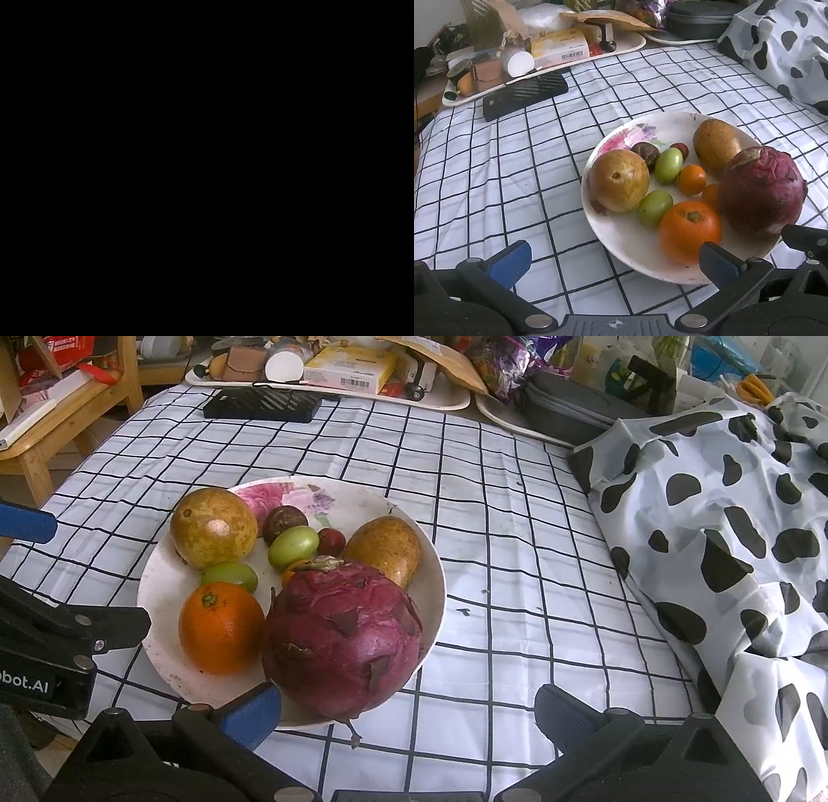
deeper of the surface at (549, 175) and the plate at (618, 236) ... The surface at (549, 175)
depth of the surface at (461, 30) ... 616 millimeters
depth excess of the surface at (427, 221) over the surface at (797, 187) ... 87 millimeters
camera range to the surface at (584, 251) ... 229 millimeters
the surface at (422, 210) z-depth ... 265 millimeters
